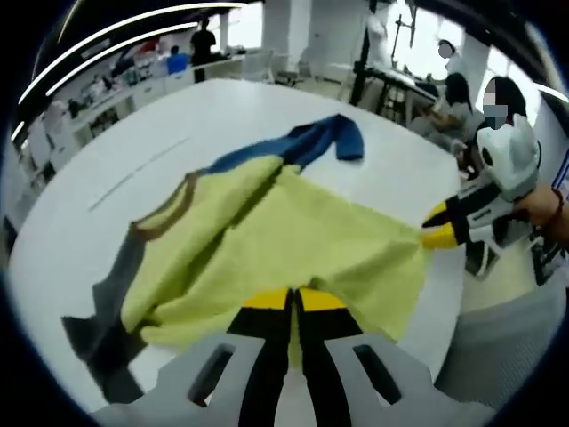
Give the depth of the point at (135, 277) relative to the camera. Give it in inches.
6.0
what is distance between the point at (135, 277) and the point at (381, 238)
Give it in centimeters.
29.5
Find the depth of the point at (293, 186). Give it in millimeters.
255
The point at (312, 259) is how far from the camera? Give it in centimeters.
19.1
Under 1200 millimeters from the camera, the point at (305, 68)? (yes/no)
No.
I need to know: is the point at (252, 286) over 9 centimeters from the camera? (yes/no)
Yes.
